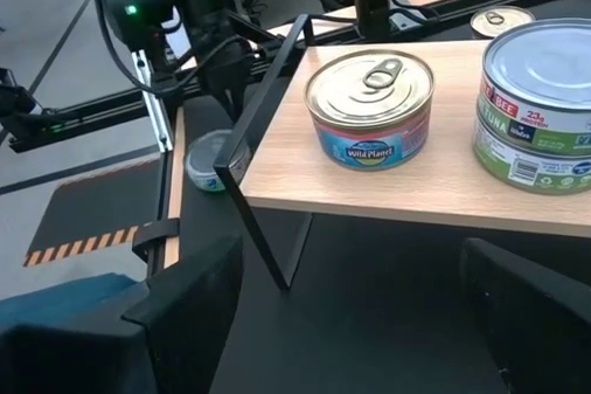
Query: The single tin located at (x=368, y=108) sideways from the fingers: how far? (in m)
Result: Approximately 0.020 m to the right.
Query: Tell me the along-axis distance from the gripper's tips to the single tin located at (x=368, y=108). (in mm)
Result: Close to 145 mm.
